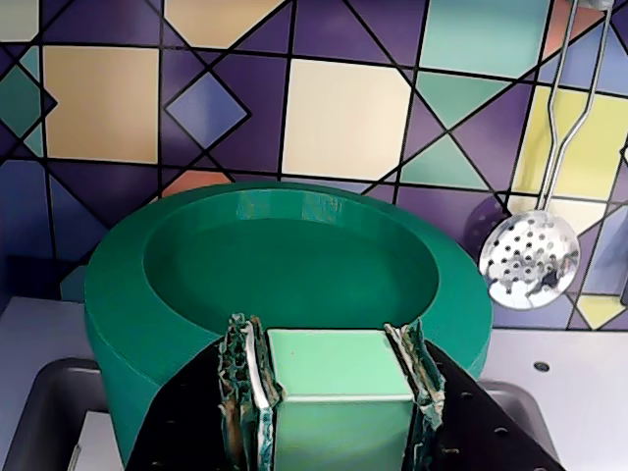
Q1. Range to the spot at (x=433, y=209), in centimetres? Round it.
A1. Approximately 31 centimetres.

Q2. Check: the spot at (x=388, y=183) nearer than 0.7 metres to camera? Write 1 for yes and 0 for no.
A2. 1

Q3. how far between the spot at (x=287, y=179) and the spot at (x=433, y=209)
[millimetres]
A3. Approximately 73 millimetres.

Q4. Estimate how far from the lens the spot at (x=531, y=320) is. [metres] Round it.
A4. Approximately 0.36 metres.

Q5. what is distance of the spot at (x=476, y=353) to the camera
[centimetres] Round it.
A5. Approximately 14 centimetres.

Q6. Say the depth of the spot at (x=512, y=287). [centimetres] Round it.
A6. Approximately 31 centimetres.

